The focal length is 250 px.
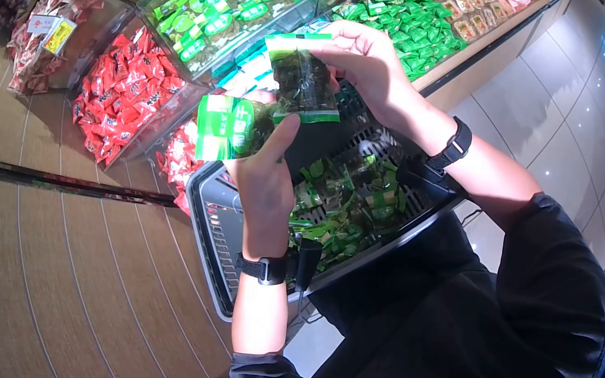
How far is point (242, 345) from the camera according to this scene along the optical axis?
1.005 ft

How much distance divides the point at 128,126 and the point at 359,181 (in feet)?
1.753

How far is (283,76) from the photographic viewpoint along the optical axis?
233 mm

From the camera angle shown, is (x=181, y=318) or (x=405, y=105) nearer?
(x=405, y=105)

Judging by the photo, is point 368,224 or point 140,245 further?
point 368,224

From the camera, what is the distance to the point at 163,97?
40.0 centimetres

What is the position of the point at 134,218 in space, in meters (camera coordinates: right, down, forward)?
(-0.376, 0.069, 0.475)

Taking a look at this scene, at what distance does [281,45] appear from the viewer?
0.224 metres

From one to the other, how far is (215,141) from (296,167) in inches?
15.45

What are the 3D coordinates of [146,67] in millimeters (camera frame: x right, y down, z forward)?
(-307, -246, 391)

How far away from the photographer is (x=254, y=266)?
28.5 cm

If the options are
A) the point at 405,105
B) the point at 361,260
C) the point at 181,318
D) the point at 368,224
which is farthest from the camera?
the point at 368,224

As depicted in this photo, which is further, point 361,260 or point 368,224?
point 368,224

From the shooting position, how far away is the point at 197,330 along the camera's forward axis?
1.483 ft

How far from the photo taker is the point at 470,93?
0.993 m

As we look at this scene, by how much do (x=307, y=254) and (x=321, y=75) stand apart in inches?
8.33

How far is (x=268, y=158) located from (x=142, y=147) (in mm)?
522

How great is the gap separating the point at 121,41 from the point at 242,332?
583 millimetres

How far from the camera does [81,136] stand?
0.407 m

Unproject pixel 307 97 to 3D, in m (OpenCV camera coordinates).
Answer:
(0.006, -0.090, 0.238)

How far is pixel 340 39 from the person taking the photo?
244mm

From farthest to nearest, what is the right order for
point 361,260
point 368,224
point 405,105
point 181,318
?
point 368,224 → point 181,318 → point 361,260 → point 405,105

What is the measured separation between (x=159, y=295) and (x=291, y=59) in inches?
19.40
